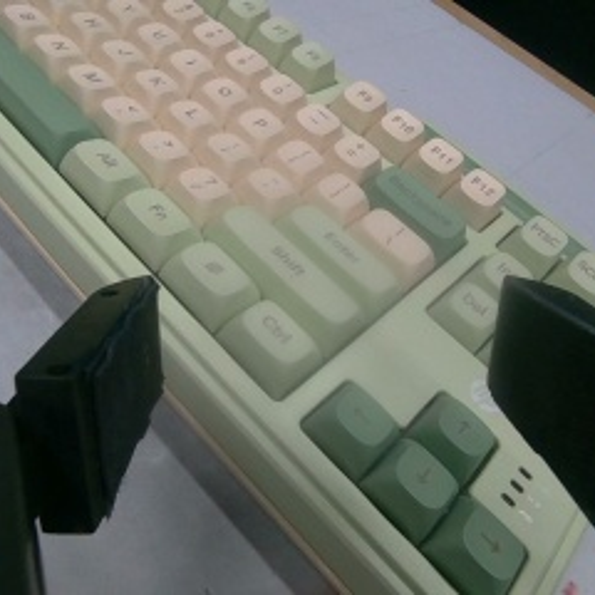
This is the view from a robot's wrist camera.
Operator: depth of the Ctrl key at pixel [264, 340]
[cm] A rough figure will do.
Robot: about 13 cm
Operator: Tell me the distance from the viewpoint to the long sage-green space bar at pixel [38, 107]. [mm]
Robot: about 159 mm
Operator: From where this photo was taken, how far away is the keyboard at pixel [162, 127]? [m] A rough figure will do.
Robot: about 0.18 m
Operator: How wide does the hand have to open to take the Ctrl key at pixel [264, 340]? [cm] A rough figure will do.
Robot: about 2 cm
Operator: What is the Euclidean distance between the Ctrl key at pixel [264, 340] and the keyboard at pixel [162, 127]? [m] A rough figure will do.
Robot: about 0.09 m
